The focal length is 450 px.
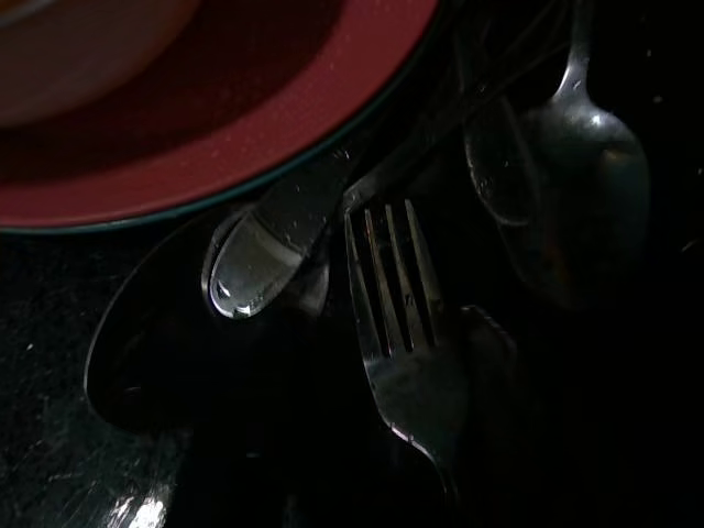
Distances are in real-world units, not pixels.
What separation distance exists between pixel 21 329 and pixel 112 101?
2.36 inches

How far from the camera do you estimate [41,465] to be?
0.315 feet

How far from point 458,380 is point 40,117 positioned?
114 millimetres

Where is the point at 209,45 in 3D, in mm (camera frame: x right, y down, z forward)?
(-38, -56, 115)

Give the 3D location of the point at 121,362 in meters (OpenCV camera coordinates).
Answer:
(-0.051, 0.022, 0.096)

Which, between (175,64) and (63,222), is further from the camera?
(175,64)

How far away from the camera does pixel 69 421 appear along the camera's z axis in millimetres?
99

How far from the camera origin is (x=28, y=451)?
9.7 centimetres

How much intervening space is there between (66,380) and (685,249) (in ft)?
0.469

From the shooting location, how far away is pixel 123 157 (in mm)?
107

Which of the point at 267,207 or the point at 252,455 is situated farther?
the point at 267,207

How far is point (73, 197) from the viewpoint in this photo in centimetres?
9.8

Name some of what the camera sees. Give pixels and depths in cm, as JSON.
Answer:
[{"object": "red plate", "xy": [220, 132], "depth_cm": 10.8}]

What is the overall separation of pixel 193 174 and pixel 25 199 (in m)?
0.036

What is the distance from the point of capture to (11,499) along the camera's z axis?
0.308ft

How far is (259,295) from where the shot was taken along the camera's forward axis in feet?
0.317

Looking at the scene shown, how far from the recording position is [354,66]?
0.355 feet

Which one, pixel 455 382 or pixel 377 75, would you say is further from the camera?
pixel 377 75
